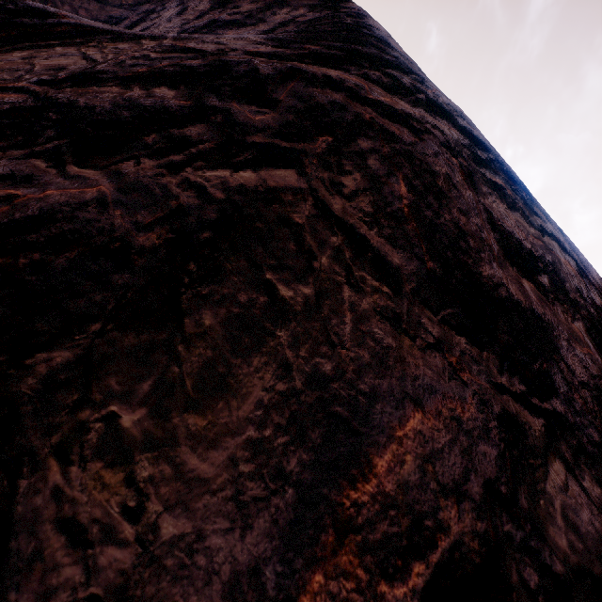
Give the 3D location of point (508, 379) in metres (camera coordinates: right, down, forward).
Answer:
(0.74, 0.28, 1.07)

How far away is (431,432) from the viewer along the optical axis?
2.65 ft

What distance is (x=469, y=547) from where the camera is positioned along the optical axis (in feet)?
2.19

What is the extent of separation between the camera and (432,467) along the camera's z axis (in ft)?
2.46

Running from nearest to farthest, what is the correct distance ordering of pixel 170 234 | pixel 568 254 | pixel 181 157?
pixel 170 234, pixel 181 157, pixel 568 254

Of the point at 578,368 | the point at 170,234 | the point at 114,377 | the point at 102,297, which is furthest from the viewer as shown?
the point at 578,368

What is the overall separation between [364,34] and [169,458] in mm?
4828

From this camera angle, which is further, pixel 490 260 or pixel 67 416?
pixel 490 260

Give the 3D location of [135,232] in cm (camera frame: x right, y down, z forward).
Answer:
(-48, -20, 87)

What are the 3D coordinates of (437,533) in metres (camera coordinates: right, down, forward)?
(0.30, 0.51, 0.66)

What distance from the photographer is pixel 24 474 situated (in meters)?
0.50

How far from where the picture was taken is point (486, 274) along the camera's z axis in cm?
129

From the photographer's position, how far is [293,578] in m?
0.53

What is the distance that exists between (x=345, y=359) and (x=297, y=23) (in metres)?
6.18

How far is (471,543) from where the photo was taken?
26.6 inches

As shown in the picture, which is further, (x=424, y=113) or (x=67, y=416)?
(x=424, y=113)

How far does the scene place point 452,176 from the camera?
1553 millimetres

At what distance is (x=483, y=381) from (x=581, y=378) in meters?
0.58

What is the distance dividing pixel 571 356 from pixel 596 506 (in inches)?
23.6

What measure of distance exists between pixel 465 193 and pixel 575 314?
0.82 metres

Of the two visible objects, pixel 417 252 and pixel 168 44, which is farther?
pixel 168 44

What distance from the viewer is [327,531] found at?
591 millimetres

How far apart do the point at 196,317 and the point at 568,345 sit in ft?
5.03
